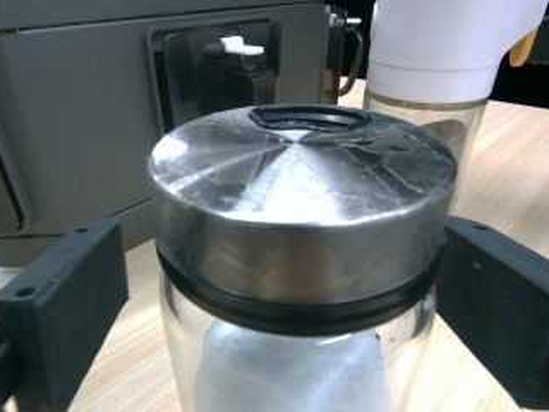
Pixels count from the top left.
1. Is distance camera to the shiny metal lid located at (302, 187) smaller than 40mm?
No
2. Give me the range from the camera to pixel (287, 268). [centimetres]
Pixel (287, 268) sits about 5.4cm away.
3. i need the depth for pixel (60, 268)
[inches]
2.6in or so.
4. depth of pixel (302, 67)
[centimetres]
The depth is 25.2cm.
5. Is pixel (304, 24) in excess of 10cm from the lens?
Yes
